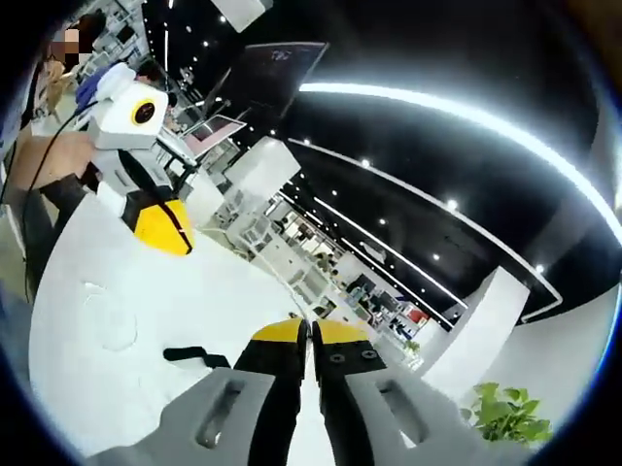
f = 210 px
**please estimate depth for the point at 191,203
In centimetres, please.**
Roughly 199.6 cm

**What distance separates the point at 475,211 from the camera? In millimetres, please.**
Roughly 2056 mm

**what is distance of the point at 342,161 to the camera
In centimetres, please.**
Roughly 398.6 cm

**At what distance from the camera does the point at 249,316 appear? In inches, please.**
Roughly 20.3 in

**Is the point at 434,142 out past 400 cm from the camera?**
No

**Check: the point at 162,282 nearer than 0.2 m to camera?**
No

